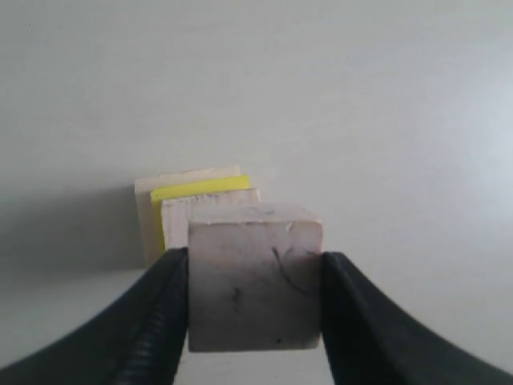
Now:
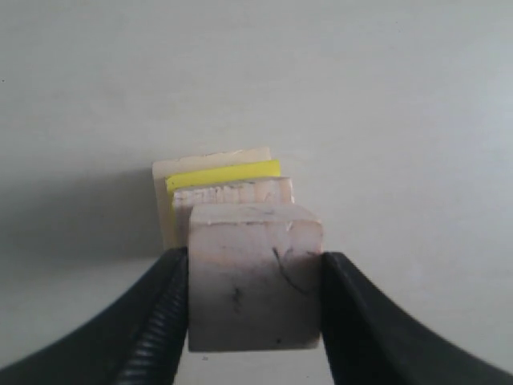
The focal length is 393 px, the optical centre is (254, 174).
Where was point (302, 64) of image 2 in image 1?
[266, 91]
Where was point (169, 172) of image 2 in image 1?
[151, 187]
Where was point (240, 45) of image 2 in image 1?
[210, 74]
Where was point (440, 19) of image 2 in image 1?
[384, 53]
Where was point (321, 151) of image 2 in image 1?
[285, 168]
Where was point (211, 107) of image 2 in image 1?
[185, 129]
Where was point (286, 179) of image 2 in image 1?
[255, 189]
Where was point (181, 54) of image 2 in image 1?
[157, 82]
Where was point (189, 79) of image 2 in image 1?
[165, 104]
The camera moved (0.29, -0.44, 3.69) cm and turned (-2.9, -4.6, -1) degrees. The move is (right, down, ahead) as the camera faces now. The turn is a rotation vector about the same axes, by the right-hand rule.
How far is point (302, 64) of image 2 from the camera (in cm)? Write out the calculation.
Match in image 1: (266, 91)
Lens distortion: small
Without the rotation = (266, 91) rotated by (2.9, 4.6, 1) degrees = (300, 70)
Parallax in y = 70 - 64 = 6 px, too small to triangulate
Estimated depth ≈ 35.6 cm
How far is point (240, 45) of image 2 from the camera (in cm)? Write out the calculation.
Match in image 1: (210, 74)
Lens distortion: small
Without the rotation = (210, 74) rotated by (2.9, 4.6, 1) degrees = (243, 53)
Parallax in y = 53 - 45 = 8 px, too small to triangulate
Estimated depth ≈ 34.9 cm
